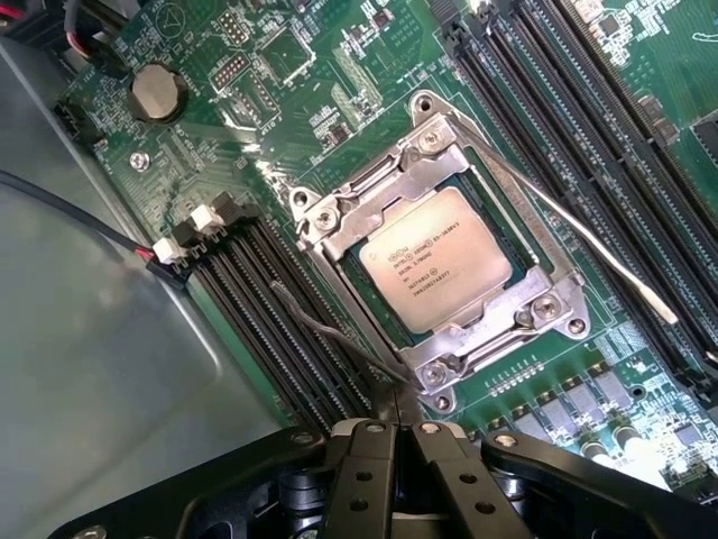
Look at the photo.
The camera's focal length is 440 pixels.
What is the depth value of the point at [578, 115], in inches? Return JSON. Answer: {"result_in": 5.6}
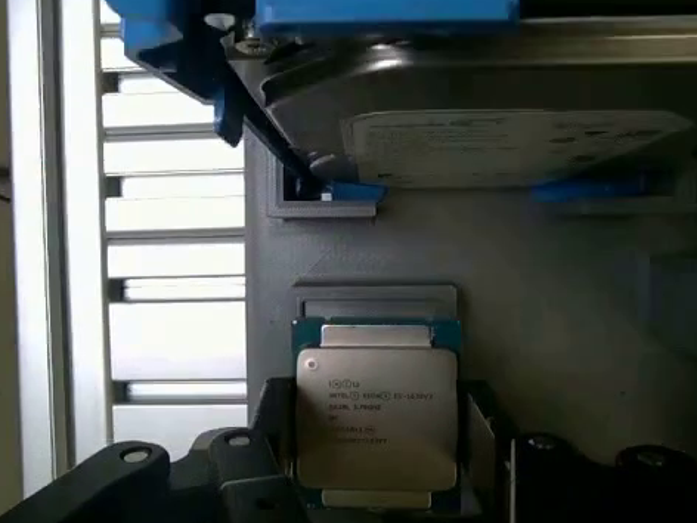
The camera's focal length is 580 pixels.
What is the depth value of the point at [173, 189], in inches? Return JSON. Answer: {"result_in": 8.6}
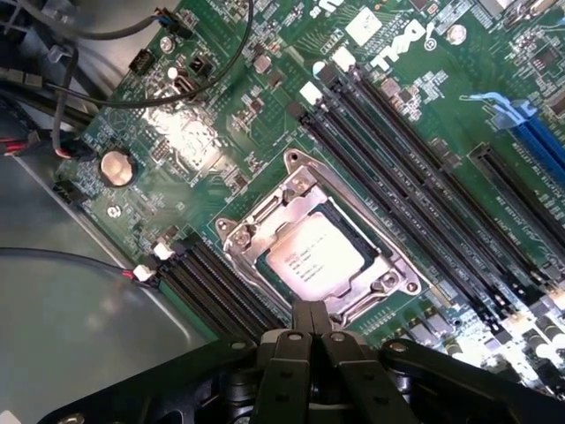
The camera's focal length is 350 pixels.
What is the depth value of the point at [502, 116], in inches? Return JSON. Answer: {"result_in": 5.9}
